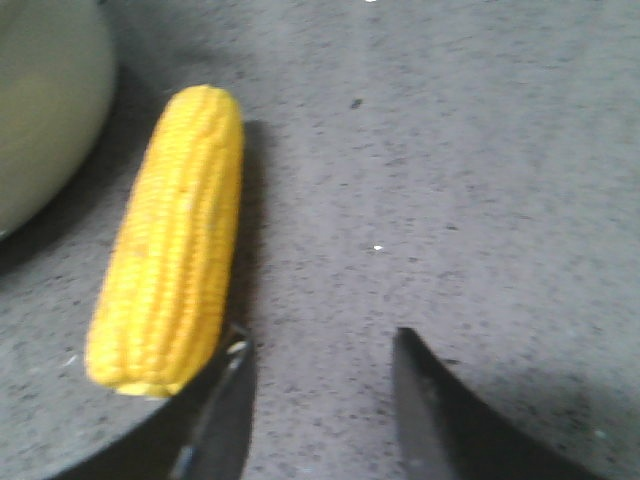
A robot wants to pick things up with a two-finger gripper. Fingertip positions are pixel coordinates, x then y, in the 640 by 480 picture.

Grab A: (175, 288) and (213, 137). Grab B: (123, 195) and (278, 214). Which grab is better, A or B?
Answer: B

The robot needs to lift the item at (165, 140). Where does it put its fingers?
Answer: [[113, 205], [283, 214]]

